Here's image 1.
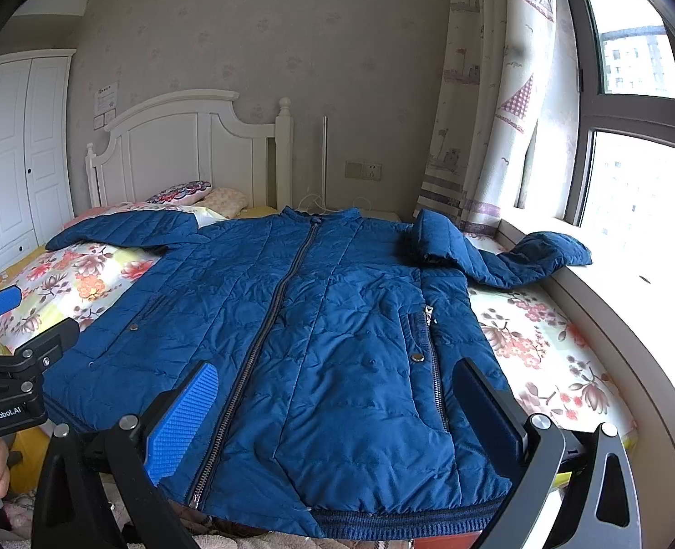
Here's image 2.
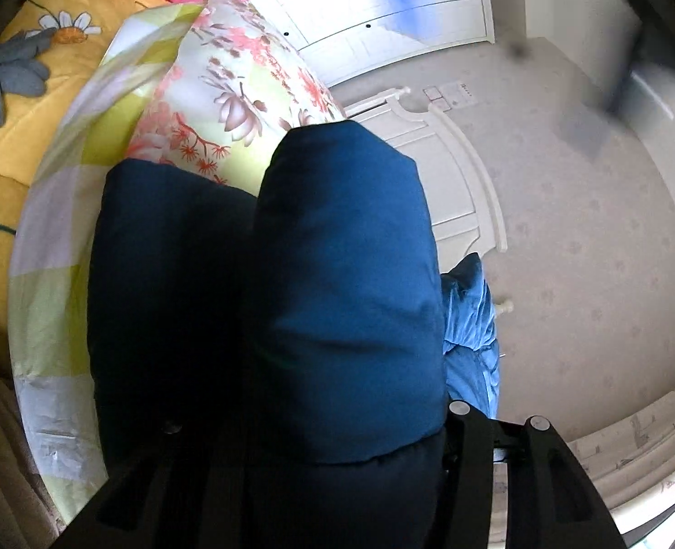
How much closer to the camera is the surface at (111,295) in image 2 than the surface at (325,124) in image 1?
41.9 in
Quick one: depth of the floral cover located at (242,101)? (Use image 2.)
7.1 in
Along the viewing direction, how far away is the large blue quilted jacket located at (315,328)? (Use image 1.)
10.1 in
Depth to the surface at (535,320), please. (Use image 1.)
12.8 in
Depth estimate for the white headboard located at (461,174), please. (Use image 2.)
50.9 in
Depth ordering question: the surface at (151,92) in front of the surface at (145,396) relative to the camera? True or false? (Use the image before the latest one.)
false
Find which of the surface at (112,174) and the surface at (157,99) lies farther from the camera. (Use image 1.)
the surface at (112,174)
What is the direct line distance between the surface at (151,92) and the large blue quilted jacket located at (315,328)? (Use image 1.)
68.9 in
